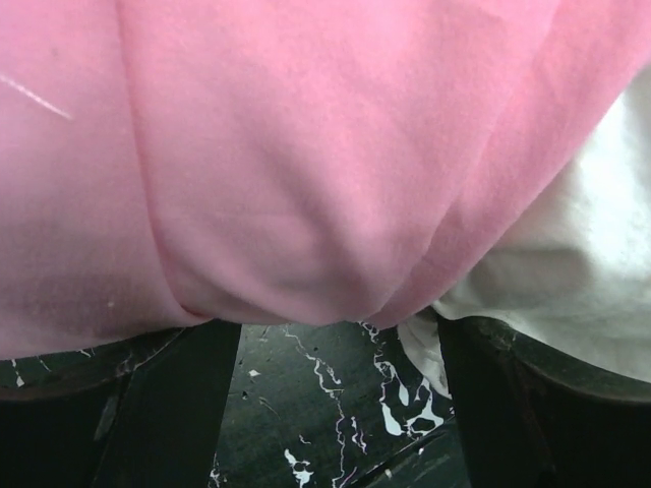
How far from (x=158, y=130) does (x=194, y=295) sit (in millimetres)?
37

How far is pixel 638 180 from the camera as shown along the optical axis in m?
0.108

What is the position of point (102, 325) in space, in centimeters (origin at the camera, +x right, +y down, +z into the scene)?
(-5.2, 1.9, 10.3)

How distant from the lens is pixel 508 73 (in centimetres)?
9.0

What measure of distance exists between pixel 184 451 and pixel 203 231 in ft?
0.164

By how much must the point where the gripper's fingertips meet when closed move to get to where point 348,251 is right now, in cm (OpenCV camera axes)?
(0.1, -1.8, -5.1)

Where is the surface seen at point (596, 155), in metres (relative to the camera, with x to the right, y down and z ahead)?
(0.067, -0.022, 0.105)

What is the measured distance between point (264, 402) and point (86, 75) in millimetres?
208

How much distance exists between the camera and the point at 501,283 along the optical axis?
0.117 meters

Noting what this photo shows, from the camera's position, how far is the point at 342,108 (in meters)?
0.090

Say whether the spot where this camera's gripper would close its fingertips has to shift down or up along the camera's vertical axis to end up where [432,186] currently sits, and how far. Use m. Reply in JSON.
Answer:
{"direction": "up", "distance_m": 0.032}

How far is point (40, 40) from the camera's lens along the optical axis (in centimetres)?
8.4

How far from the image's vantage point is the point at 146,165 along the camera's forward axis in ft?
0.296

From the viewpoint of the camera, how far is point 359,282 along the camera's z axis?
103 mm

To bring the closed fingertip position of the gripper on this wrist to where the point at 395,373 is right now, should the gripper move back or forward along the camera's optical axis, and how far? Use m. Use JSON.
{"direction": "forward", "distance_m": 0.130}

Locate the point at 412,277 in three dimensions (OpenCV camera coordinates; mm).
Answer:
(21, 8, 106)

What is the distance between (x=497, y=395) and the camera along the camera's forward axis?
3.49 inches

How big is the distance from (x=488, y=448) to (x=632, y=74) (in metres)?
0.091

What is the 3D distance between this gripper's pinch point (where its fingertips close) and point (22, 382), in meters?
0.167

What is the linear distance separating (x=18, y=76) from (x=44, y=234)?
31 mm

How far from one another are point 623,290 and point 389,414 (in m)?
0.198

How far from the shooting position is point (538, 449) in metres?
0.071
